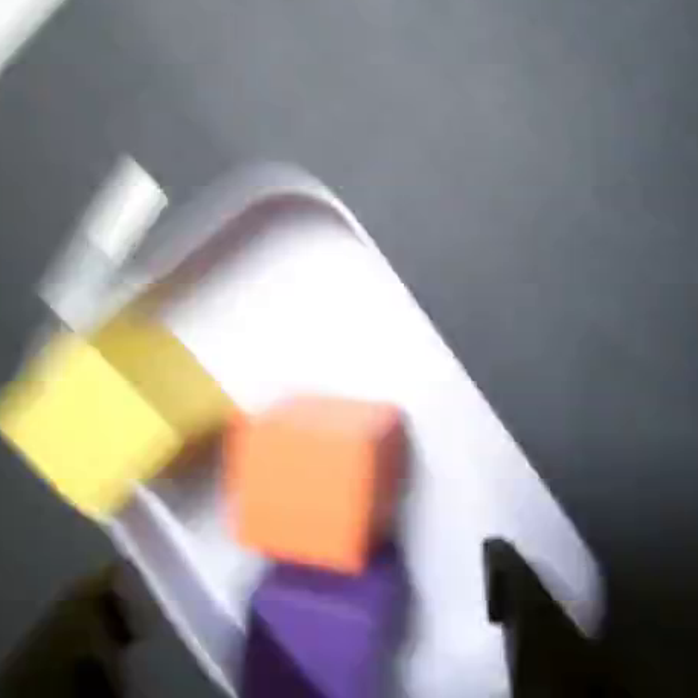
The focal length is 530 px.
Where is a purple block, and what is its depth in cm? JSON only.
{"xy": [336, 622], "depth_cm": 10.6}
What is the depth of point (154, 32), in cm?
12.2
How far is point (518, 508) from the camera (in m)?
0.12
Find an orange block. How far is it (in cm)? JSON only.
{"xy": [316, 462], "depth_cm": 10.3}
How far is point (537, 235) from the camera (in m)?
0.12
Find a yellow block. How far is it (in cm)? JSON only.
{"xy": [99, 415], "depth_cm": 11.1}
